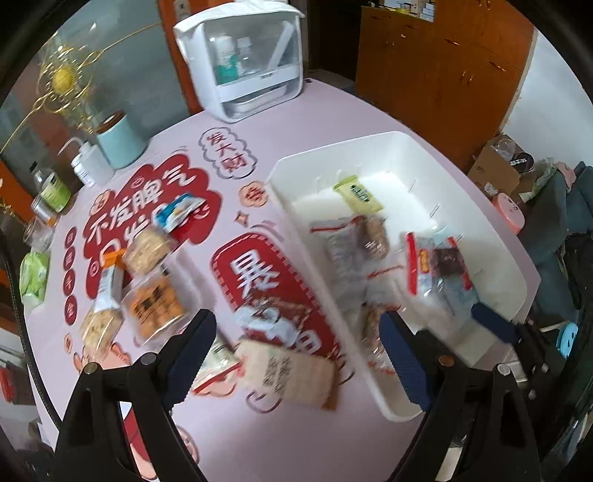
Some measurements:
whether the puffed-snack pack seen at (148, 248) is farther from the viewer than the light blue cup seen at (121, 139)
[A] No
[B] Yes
[A]
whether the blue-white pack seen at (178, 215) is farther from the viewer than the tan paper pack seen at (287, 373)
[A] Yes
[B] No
[A]
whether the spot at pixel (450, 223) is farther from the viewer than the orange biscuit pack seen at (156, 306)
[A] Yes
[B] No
[A]
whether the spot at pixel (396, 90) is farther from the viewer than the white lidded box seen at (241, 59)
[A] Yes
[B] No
[A]
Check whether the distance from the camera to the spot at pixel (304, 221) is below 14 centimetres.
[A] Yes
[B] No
[B]
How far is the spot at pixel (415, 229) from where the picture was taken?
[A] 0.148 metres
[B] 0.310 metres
[B]
